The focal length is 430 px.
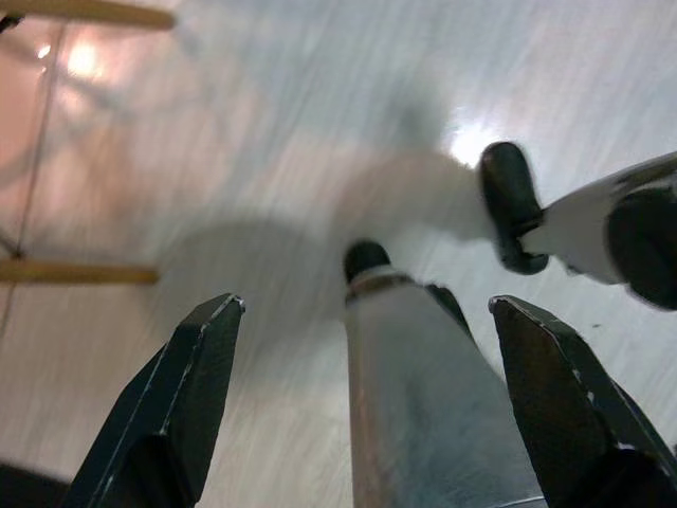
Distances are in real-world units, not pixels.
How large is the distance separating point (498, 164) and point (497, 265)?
0.475 feet

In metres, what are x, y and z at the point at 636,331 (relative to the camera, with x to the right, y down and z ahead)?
(0.442, 0.118, 0.641)

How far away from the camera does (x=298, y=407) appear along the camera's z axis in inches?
26.83

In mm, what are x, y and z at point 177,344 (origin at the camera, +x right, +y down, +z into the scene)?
(-31, 17, 81)

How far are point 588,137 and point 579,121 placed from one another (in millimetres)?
26

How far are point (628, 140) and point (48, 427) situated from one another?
0.946m

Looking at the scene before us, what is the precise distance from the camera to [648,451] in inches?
2.52

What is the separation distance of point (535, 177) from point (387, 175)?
0.204m

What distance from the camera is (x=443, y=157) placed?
1.918ft

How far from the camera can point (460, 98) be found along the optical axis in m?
0.567

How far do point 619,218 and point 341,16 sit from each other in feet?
1.375

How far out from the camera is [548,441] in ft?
0.268

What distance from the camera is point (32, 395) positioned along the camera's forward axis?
26.87 inches

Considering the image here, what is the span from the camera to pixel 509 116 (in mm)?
572

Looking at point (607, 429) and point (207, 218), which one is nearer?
point (607, 429)

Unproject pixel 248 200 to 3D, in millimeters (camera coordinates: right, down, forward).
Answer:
(-130, -74, 605)

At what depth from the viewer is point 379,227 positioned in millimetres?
609

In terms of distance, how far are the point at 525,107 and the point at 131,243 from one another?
0.583m

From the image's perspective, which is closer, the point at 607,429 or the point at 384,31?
the point at 607,429

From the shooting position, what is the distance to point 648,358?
2.136 ft

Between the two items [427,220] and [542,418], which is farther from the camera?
[427,220]
